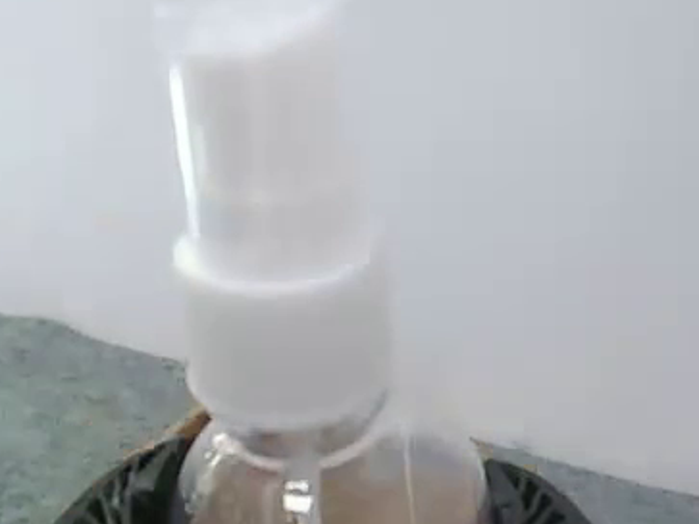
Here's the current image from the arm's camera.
**How far into the scene is pixel (x=72, y=124), counting from the camera? Reply in plain English.**
Estimated at 49.9 cm.

**Tell me the distance from the camera to pixel (x=453, y=397). Reply in plain English.**
Somewhere near 49.6 cm.

**How far off is pixel (x=524, y=197) from pixel (x=572, y=444)? Reply in plain English.**
Just about 14.3 cm.

**Pixel (x=16, y=197) is how far from the camera? Reply in plain English.**
I'd estimate 52.5 cm.

